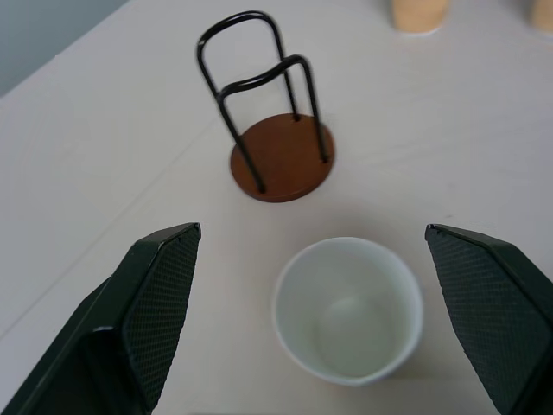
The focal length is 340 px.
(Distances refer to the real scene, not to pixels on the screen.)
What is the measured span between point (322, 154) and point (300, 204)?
0.165 ft

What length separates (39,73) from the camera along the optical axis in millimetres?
579

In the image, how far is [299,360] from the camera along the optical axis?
0.538 ft

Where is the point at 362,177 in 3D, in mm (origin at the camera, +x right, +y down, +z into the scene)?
(74, -27, 293)

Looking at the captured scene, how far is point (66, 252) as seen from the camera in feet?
1.140

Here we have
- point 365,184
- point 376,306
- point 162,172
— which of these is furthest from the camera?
point 162,172

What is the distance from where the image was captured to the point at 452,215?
0.832ft

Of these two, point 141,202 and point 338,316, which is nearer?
point 338,316

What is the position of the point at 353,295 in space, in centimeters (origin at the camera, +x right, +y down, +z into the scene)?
(5.3, 6.0, 23.7)

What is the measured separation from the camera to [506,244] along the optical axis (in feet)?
0.252

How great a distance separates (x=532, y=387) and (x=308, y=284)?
0.133 metres

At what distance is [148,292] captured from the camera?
0.219 ft

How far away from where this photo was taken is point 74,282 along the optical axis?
32.6cm

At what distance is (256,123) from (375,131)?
12.2cm

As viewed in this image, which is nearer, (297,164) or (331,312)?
(331,312)

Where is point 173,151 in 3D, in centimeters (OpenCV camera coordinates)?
(-11.4, -6.4, 37.5)

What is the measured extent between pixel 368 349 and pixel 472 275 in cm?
14.9

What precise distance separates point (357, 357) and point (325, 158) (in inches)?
6.60

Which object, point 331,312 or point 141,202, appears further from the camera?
point 141,202

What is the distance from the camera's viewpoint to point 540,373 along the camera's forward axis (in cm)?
6.0

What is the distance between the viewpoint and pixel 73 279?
0.328 metres

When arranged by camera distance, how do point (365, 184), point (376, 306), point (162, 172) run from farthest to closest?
point (162, 172) → point (365, 184) → point (376, 306)

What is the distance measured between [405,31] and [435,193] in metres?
0.208
